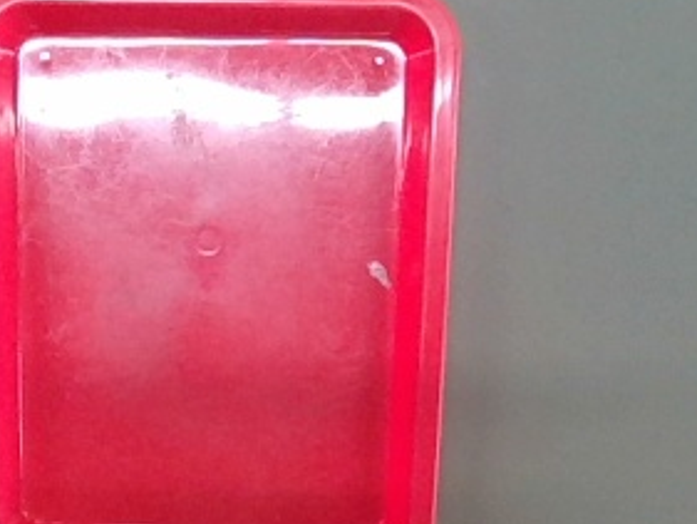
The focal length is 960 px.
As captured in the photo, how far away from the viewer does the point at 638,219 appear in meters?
0.58

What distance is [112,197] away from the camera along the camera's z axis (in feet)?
1.79

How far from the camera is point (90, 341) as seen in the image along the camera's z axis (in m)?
0.55

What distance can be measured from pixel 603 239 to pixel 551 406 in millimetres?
100

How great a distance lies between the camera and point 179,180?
54.8 centimetres

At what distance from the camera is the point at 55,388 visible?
21.51 inches

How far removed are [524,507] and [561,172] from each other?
197 millimetres

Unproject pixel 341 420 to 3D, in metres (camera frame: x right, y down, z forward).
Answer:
(-0.005, 0.094, 0.566)

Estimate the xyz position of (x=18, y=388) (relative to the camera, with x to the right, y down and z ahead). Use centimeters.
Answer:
(-19.4, 7.4, 54.2)

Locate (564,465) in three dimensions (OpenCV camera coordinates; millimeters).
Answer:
(127, 122, 582)

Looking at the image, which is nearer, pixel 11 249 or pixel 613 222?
pixel 11 249

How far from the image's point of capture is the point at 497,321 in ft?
1.88

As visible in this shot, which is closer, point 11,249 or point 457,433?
point 11,249

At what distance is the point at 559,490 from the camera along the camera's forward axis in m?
0.58

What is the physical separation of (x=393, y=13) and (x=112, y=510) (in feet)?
1.06

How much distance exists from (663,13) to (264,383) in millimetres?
302

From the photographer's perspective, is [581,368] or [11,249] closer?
[11,249]

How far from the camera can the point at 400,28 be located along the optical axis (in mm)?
542

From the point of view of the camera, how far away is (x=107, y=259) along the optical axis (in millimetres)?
546

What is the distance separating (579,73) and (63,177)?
0.970ft
